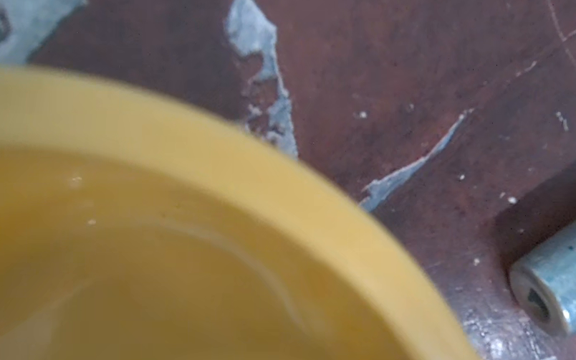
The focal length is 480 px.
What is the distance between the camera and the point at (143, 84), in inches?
4.2 in or so.
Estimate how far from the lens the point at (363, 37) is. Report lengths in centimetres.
I'd estimate 11.2 cm.
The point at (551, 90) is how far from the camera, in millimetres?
The depth is 116 mm.
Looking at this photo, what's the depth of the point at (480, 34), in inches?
4.5 in.
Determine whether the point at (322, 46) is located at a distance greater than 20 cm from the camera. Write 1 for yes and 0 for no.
0
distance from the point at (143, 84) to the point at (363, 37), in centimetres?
About 4.8 cm.
